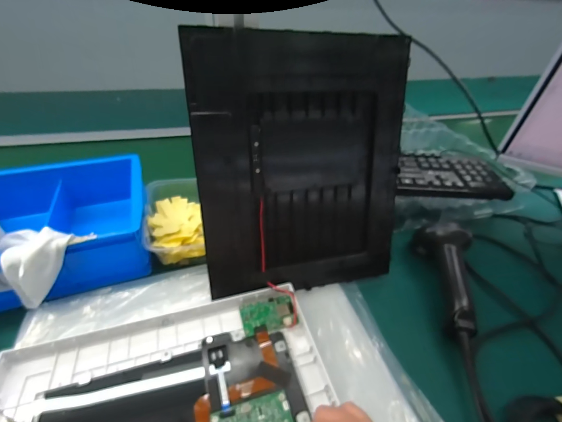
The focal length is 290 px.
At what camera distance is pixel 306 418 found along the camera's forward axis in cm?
26.3

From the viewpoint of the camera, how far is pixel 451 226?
398mm

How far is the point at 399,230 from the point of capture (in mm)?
499

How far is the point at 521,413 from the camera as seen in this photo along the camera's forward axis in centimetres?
27.4

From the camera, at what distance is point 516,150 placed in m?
0.470

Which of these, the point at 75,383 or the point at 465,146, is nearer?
the point at 75,383

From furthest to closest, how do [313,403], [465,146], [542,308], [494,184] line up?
[465,146], [494,184], [542,308], [313,403]

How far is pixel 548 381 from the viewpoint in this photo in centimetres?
31.4

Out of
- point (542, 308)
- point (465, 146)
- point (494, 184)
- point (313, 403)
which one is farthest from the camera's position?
point (465, 146)

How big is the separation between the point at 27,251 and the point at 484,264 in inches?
23.19

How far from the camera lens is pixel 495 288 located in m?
0.395

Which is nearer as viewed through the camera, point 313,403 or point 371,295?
point 313,403

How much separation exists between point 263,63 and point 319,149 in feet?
0.351

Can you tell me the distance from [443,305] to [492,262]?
0.156 m

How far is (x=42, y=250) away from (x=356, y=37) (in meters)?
0.399

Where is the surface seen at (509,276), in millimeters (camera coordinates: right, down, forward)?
(326, 93, 413)

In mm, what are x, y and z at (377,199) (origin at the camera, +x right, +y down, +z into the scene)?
(122, -15, 365)

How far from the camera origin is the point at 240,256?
0.333 meters

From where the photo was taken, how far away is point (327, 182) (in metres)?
0.344

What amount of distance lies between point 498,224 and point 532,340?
0.689ft

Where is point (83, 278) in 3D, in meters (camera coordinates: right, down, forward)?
(-0.251, 0.086, 0.368)

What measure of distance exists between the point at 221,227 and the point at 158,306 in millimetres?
131

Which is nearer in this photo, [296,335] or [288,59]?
[288,59]
